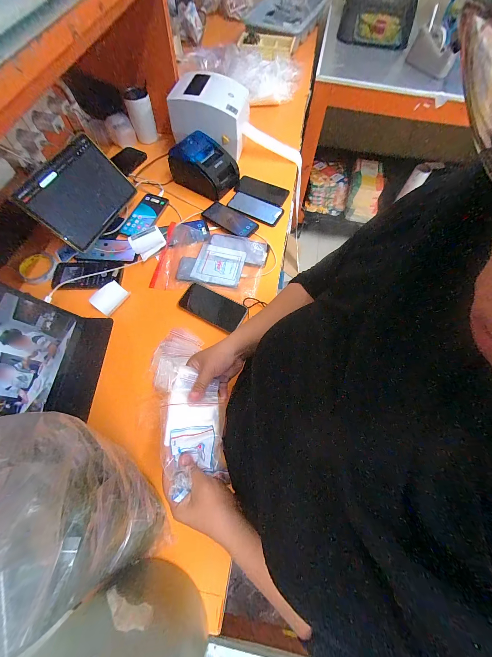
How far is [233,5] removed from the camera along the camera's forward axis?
131.5 centimetres

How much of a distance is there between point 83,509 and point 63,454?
7.0 cm

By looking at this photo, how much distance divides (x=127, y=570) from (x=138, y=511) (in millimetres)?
97

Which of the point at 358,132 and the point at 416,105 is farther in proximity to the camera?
the point at 358,132

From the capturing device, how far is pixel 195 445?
33.2 cm

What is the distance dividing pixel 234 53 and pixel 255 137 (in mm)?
488

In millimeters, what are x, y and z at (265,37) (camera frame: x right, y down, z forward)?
(86, -1268, 1055)

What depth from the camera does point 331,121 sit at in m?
1.272

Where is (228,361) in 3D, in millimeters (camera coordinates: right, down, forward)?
(-30, 55, 408)

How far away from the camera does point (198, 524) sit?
0.301 meters

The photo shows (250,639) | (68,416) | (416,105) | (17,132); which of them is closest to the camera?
(68,416)

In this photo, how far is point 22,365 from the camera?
47.4 cm

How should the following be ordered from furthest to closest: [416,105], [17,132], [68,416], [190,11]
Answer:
[190,11]
[416,105]
[17,132]
[68,416]

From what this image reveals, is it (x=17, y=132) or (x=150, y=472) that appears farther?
(x=17, y=132)

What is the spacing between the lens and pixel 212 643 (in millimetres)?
372

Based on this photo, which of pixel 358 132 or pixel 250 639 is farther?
pixel 358 132

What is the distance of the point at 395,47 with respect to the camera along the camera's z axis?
112.3 cm

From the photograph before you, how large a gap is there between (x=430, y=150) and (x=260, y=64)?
1303 mm

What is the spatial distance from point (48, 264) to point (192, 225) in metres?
0.410

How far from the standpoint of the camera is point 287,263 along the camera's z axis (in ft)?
4.256

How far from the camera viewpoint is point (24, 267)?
649mm

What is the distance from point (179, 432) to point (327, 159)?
69.55 inches

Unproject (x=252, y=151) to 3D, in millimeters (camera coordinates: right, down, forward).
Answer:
(22, -591, 807)
